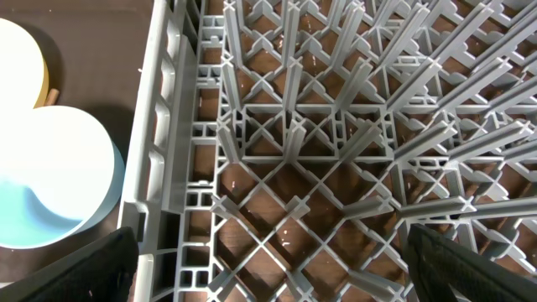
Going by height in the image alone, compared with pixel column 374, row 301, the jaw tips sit higher.
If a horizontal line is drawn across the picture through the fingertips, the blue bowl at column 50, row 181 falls above it.
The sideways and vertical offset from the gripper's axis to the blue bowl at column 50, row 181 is 8.3 inches left and 2.6 inches down.
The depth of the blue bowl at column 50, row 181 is 10.4 inches.
